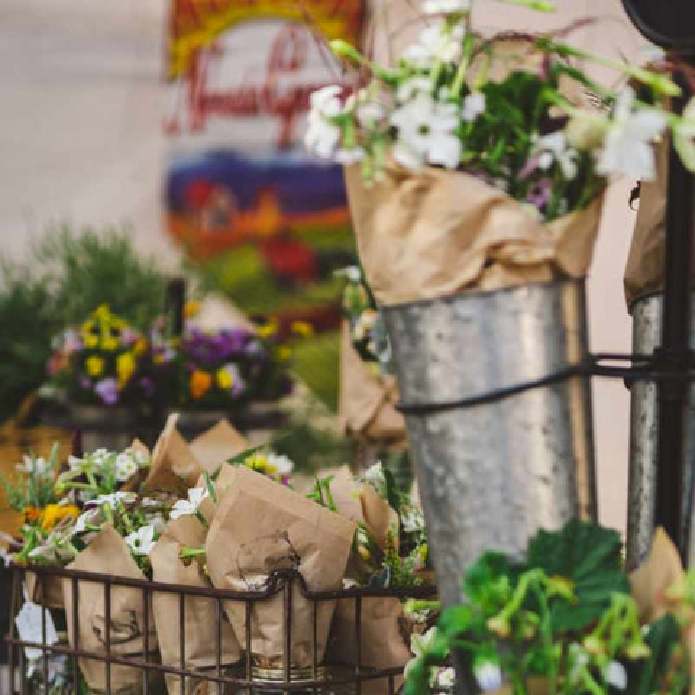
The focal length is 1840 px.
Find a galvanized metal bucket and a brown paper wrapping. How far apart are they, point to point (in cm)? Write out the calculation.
Galvanized metal bucket: pixel (500, 435), depth ~ 133.0 cm
Brown paper wrapping: pixel (458, 235), depth ~ 133.9 cm
Offset across the image ~ 14.8 cm
Depth offset = 133.9 - 133.0 = 0.9 cm
Distance = sqrt(offset across the image**2 + depth offset**2) = sqrt(14.8**2 + 0.9**2) = 14.8 cm
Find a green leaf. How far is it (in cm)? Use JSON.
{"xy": [582, 569], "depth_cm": 133.7}
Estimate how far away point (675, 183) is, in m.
1.378
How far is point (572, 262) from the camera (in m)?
1.337
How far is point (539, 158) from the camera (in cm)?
132.9
